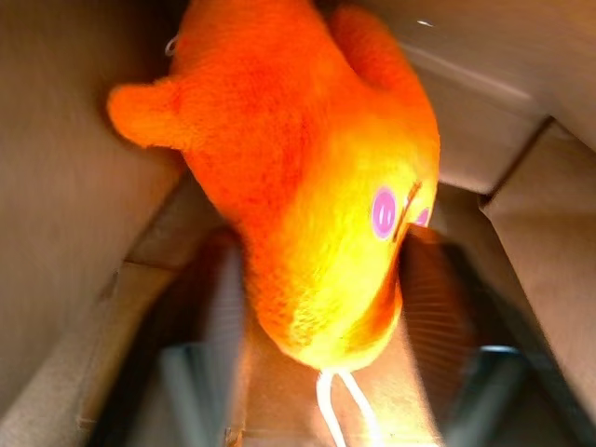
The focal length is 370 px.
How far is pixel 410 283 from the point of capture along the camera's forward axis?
86 mm

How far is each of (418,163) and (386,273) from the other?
2.9 centimetres

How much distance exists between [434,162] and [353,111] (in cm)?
3.2

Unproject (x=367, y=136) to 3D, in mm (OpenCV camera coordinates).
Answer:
(17, -20, 83)

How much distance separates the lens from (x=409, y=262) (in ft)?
0.284

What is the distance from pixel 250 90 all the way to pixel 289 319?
0.055 m

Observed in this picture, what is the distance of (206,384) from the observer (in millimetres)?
68

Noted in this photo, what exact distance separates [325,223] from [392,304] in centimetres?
3.3

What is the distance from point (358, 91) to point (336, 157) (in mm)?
21

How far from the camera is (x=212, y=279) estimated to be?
71mm

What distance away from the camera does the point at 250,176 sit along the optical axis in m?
0.086

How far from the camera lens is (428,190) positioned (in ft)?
0.316

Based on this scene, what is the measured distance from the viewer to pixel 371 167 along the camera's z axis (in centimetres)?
8.3

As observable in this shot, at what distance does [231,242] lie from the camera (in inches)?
3.35

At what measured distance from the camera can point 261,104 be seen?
85 millimetres

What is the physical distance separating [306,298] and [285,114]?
42 millimetres

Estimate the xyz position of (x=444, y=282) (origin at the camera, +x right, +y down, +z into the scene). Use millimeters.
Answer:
(30, 12, 73)

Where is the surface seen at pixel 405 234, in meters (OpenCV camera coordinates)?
(0.027, 0.003, 0.089)
